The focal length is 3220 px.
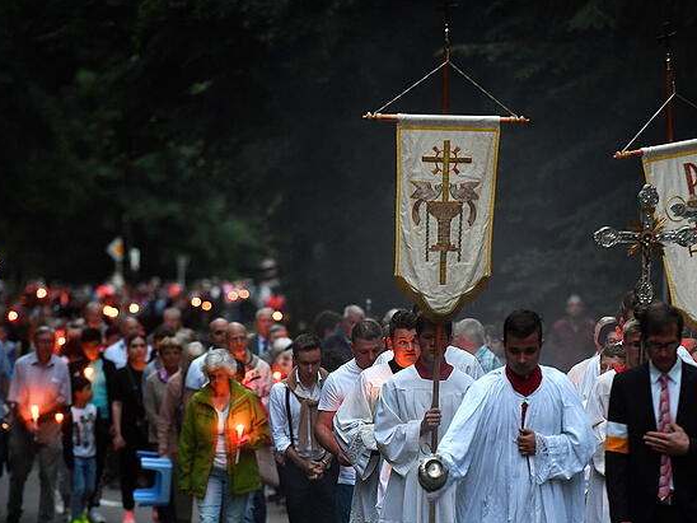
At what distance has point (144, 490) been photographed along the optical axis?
28.7 metres

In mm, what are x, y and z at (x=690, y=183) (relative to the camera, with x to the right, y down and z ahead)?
(2341, -532, 22062)

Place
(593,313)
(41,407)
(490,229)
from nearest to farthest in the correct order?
(490,229) < (41,407) < (593,313)

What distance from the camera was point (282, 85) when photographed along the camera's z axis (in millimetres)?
52636

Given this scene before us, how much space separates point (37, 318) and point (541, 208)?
8.12 metres

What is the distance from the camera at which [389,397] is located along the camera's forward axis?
1757 cm

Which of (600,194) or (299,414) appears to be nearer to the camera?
(299,414)

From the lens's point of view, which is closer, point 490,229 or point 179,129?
point 490,229

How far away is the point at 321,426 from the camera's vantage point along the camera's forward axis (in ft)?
66.7

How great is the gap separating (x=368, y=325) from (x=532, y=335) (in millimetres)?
6391

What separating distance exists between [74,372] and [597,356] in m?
12.1

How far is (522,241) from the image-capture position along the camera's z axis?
45.2 meters

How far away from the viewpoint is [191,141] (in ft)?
182

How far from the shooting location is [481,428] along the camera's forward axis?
1514 centimetres

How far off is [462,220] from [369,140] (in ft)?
111

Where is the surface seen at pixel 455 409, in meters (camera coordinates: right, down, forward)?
(0.59, 0.81, 17.61)

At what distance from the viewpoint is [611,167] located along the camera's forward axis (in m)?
43.3

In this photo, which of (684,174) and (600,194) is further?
(600,194)

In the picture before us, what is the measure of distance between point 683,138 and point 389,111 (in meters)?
9.81

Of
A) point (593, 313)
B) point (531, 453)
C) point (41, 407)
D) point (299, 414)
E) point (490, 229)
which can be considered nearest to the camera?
point (531, 453)

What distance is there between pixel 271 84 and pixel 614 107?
11.6 m

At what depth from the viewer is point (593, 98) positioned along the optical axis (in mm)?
43341

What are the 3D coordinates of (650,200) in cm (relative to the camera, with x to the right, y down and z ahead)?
(183, -37, 1949)
